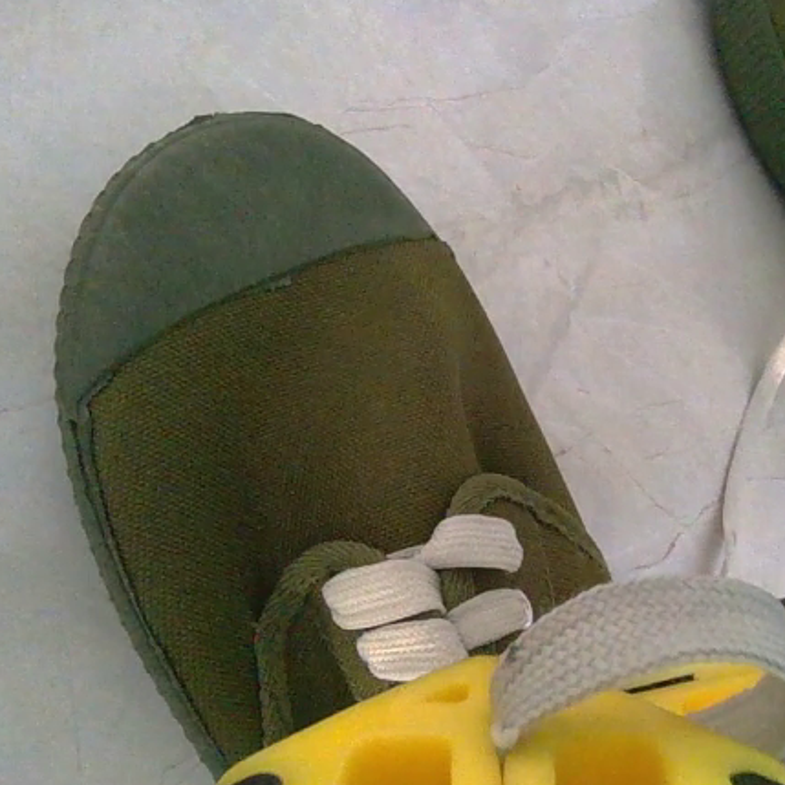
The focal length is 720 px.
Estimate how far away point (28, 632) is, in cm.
14.0
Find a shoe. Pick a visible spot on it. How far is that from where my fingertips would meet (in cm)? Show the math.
Where the fingertips would meet: pixel (504, 698), depth ≈ 9.3 cm
Shoe: pixel (328, 507), depth ≈ 13.5 cm
Forward = object depth − fingertip depth = 13.5 − 9.3 = 4.2 cm
Right of the fingertips ≈ -3.3 cm
Down from the fingertips ≈ -2.0 cm
Straight-line distance = √(forward² + right² + down²) = √(4.2² + (-3.3)² + (-2.0)²) = 5.7 cm
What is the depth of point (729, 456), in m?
0.27
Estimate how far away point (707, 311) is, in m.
0.28
